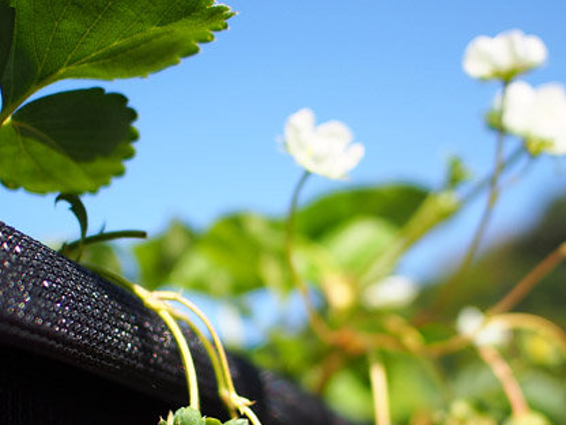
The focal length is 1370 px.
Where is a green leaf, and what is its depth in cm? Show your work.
Pixel: (102, 19)
Edge pixels: (15, 33), (227, 8)
Size in the image = sqrt((227 - 15)^2 + (33 - 8)^2) = 213 px
Actual size: about 5.0 cm
Distance = focal length * actual size / size in the image = 1370 * 5.0 / 213 = 32.2 cm
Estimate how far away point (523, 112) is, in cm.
45.0
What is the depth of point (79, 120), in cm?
35.4
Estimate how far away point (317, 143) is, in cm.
36.5
